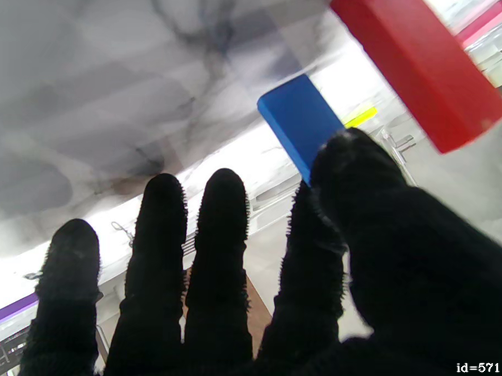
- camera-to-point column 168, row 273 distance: 0.097m
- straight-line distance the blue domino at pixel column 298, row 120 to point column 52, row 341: 0.104m
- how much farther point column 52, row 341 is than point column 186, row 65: 0.020m
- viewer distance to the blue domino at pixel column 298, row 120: 0.105m
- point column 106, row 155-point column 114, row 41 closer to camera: point column 114, row 41
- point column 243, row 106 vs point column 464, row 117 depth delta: 0.037m
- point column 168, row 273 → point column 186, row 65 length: 0.066m
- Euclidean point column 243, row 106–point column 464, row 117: 0.061m
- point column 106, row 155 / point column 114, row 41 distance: 0.040m
